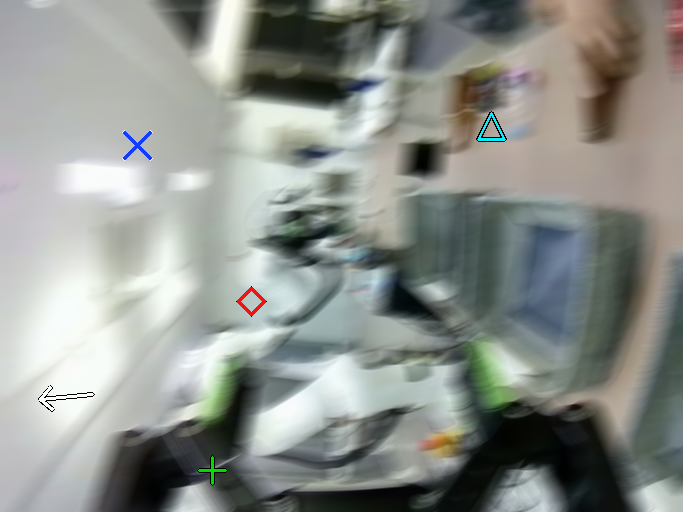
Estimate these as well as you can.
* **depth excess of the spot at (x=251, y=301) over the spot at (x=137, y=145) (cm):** 285
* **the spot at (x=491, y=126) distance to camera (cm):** 71
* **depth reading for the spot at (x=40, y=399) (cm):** 170
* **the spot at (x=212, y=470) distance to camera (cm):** 8
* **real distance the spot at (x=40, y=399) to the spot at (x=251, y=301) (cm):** 394
